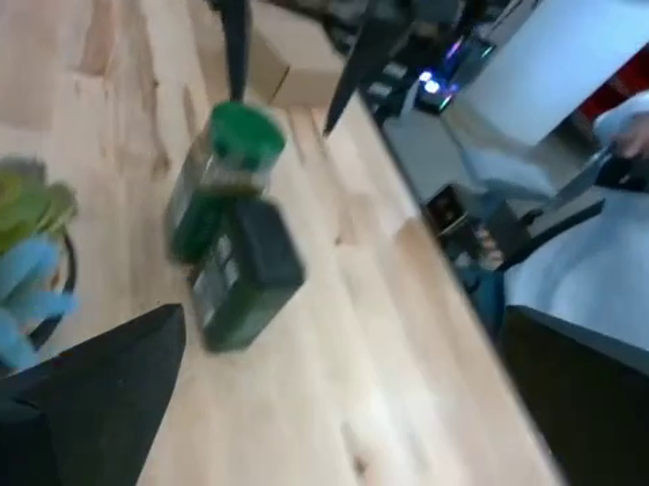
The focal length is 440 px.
Query: Which lies at the greater depth: the spot at (x=91, y=381) or the spot at (x=511, y=70)?
Result: the spot at (x=511, y=70)
Query: distance from camera to the spot at (x=125, y=438) in cm? No need to be exact. Say it as you would aloud.
Result: eight centimetres
Query: camera to the spot at (x=348, y=33) distance pls
(Unit: cm) No need to be exact. Say it as you would aloud.
Result: seventy-four centimetres
Query: Is the spot at (x=99, y=462) in front of the spot at (x=52, y=232), as seen from the camera?
Result: yep
Query: how far away is the spot at (x=246, y=431) from the camera in this shot
(Unit: cm) No need to be exact. Say it as you would aloud.
Result: twenty-five centimetres
